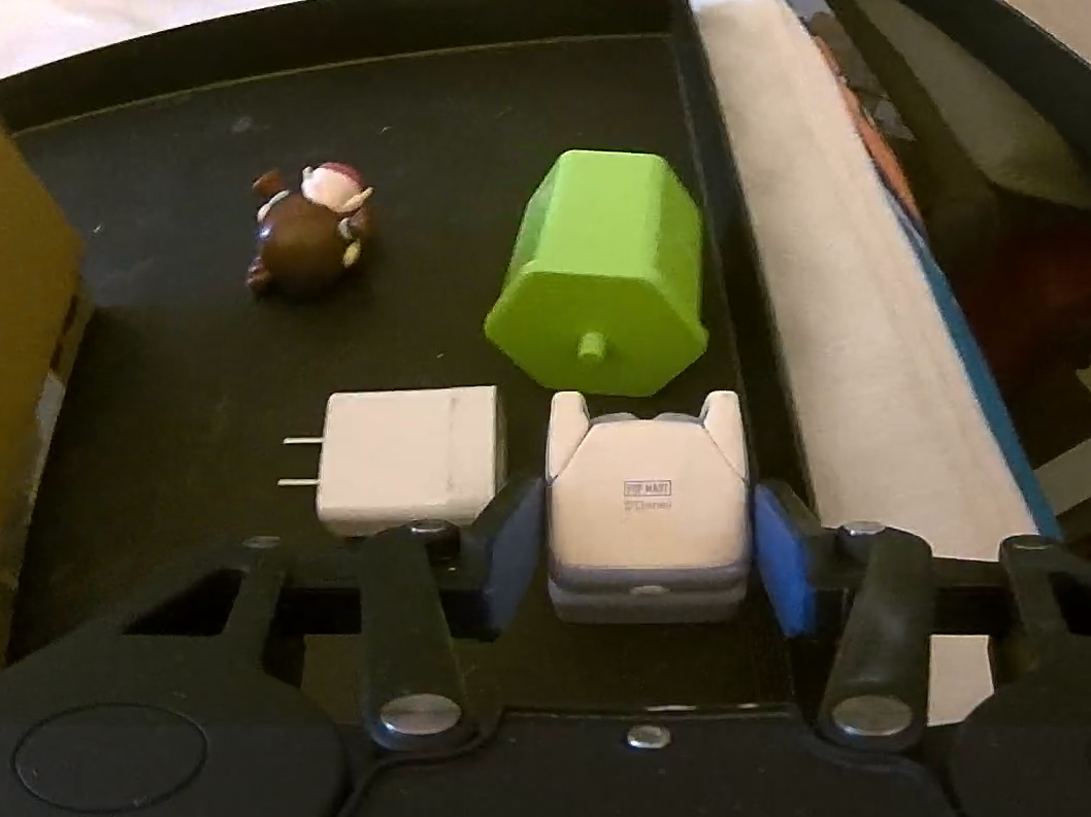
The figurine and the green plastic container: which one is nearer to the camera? green plastic container
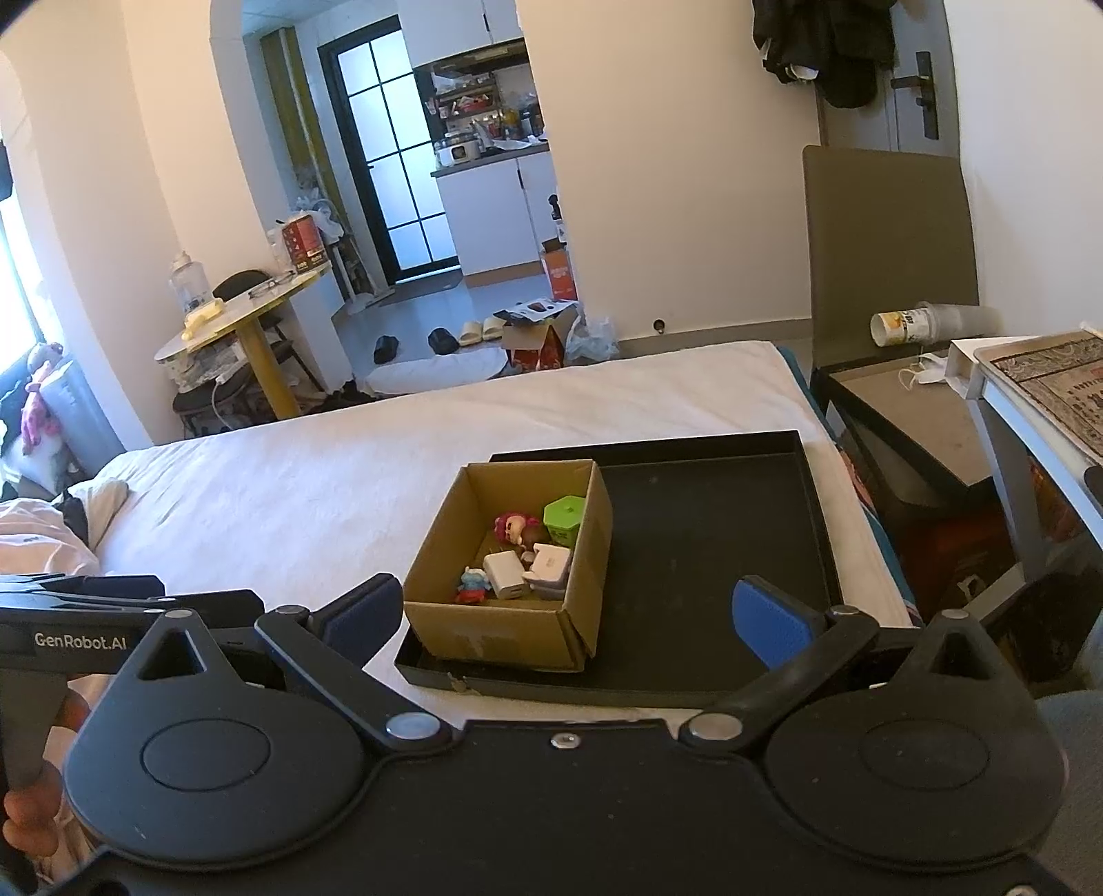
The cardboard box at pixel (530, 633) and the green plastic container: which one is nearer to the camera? cardboard box
